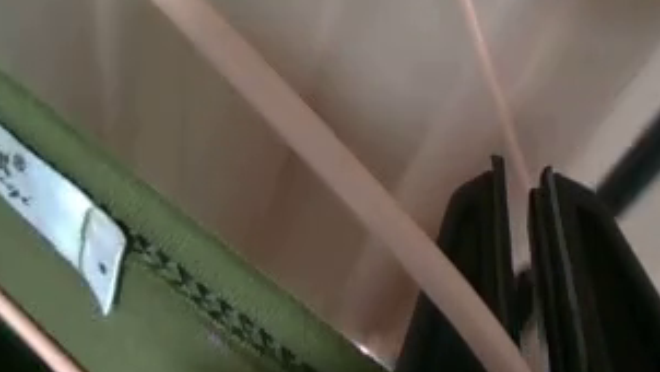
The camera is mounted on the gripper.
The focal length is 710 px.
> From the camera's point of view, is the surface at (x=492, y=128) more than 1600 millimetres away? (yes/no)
No
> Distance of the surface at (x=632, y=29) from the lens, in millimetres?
It's roughly 546 millimetres from the lens.
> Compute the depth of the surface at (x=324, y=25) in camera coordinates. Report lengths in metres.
0.629 metres.
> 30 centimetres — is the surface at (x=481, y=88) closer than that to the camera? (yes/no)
No
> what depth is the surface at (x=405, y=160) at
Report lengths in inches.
The camera is 30.0 inches from the surface at (x=405, y=160).
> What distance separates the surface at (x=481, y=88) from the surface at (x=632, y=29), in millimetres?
That's roughly 148 millimetres.
